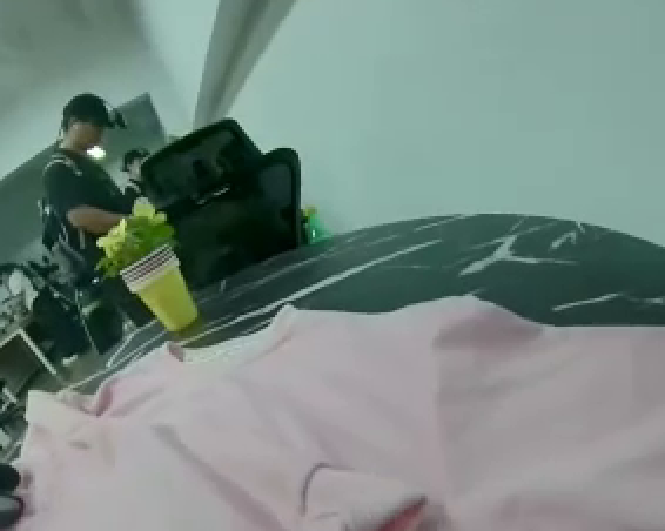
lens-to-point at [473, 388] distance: 15.7cm
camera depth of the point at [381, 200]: 123.5cm
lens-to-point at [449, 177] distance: 88.1cm
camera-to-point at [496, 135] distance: 69.6cm
